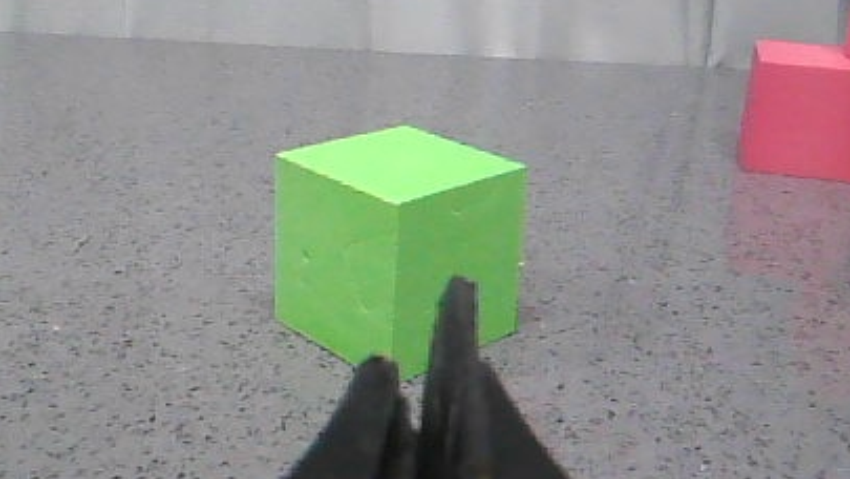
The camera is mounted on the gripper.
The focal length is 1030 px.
5.2 cm of clearance, enough for the bright green foam cube? (yes/no)
Answer: no
